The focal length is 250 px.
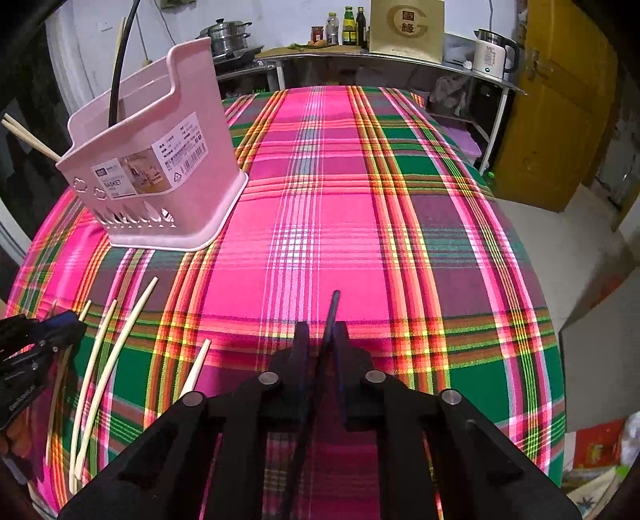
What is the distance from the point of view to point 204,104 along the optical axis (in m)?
0.127

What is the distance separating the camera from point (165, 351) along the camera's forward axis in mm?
124

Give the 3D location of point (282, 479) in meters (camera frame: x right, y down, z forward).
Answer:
(-0.017, 0.101, 0.085)

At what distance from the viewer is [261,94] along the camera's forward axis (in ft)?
1.297

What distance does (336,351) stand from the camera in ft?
0.317

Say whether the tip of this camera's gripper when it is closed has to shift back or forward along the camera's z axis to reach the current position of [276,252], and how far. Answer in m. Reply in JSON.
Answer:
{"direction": "forward", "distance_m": 0.030}

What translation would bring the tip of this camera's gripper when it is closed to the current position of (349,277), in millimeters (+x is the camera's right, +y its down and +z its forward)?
(17, -31, 15)

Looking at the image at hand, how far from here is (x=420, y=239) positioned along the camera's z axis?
0.156 m

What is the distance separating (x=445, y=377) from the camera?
106mm

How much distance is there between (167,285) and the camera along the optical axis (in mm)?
151

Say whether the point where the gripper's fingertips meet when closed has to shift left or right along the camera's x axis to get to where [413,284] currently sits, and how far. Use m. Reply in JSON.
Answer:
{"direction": "right", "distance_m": 0.055}

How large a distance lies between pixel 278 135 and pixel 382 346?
0.840 ft

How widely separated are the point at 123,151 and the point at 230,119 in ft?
0.934

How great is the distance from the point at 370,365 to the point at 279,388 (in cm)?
3.5

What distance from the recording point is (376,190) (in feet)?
0.612

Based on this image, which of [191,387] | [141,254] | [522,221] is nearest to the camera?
[191,387]

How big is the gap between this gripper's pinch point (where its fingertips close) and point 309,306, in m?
0.018

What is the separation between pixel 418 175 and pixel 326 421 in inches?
7.90

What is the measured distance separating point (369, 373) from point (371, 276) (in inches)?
2.89

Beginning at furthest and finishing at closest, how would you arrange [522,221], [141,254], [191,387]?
[522,221], [141,254], [191,387]

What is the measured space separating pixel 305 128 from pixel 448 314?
0.259 metres

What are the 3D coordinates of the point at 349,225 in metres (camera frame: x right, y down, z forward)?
(0.021, -0.030, 0.167)

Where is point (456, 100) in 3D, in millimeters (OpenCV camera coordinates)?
(751, -914, 943)

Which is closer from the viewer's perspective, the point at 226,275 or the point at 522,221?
the point at 226,275

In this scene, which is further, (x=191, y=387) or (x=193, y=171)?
(x=193, y=171)

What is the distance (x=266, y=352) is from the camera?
123 mm
